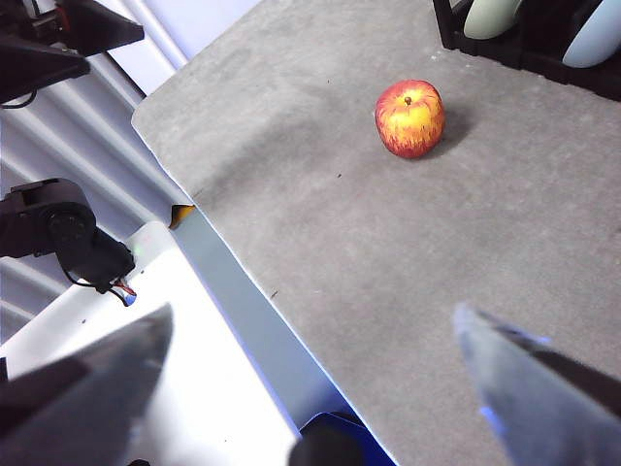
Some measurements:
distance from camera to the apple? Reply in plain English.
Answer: The apple sits about 428 millimeters away.
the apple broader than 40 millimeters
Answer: yes
